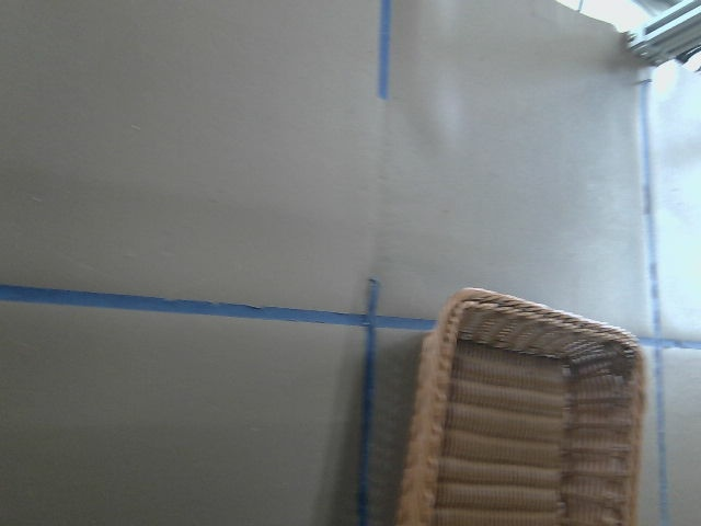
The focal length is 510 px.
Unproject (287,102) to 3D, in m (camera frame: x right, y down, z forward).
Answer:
(-0.054, -0.140, 0.436)

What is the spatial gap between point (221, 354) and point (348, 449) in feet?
0.421

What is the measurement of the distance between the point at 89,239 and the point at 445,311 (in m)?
0.266

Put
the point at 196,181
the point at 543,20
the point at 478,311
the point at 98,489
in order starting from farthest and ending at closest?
the point at 543,20, the point at 478,311, the point at 196,181, the point at 98,489

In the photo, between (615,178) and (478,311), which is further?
(615,178)

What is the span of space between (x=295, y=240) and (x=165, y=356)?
5.29 inches

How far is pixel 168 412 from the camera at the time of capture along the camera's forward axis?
35.3 centimetres

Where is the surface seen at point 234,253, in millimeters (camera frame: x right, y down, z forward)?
(-90, -10, 393)

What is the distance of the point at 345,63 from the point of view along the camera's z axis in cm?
47.2

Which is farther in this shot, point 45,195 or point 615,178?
point 615,178

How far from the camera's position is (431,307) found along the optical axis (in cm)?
47.9

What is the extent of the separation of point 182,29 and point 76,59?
84 mm

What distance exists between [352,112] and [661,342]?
1.658 ft

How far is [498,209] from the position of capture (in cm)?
54.5

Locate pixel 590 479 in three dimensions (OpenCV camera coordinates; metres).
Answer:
(0.227, 0.202, 0.482)

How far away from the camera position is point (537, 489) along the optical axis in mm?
495

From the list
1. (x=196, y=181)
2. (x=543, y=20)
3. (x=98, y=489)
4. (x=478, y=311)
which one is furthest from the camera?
(x=543, y=20)

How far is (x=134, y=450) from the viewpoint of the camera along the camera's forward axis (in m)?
0.340

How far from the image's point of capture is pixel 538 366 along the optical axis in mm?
517

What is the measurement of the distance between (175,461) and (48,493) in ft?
0.250

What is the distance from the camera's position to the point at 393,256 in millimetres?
467

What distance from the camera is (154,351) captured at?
356 millimetres

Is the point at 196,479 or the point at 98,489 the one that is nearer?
the point at 98,489
